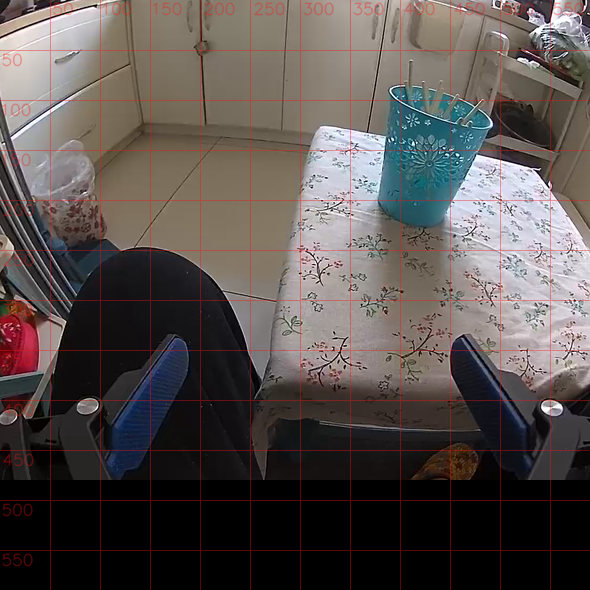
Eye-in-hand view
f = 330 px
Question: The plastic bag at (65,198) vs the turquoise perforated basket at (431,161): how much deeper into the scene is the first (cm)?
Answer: 43.2 cm

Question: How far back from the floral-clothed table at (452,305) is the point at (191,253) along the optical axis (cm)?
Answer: 63.5 cm

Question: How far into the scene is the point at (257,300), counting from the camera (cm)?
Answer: 84.6 cm

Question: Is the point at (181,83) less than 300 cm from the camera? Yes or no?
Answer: yes

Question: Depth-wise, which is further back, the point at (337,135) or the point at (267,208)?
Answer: the point at (267,208)

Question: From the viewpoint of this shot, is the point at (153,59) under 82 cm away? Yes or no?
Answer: no

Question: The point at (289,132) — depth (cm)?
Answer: 139.3 cm

